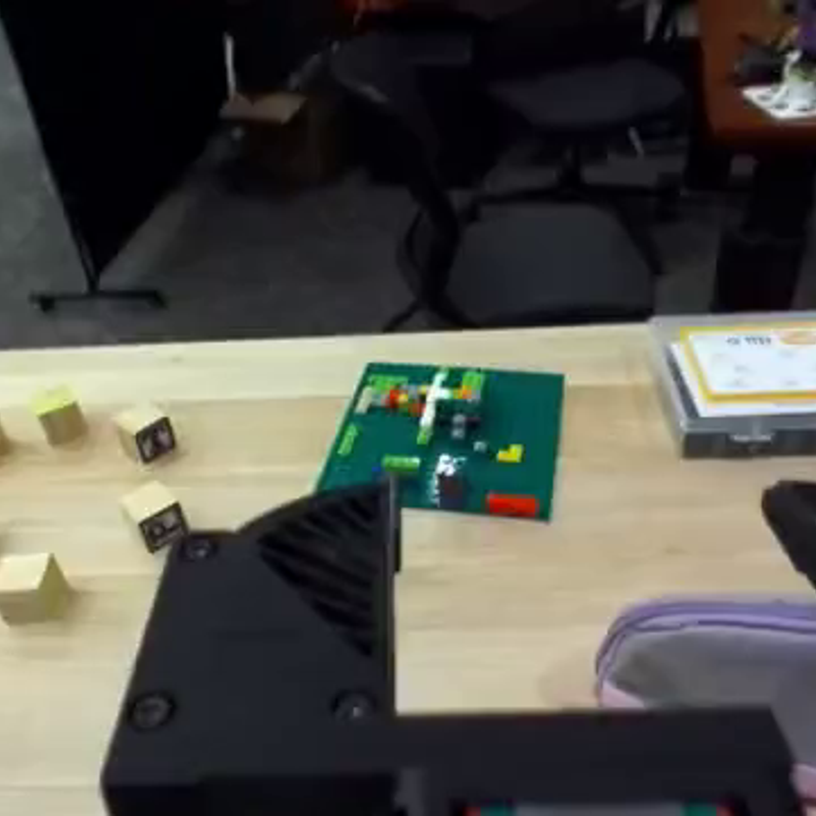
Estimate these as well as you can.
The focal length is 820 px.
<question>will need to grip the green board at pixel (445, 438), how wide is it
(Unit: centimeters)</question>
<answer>16.2 centimeters</answer>
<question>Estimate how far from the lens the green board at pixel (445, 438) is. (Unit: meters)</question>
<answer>0.599 meters</answer>
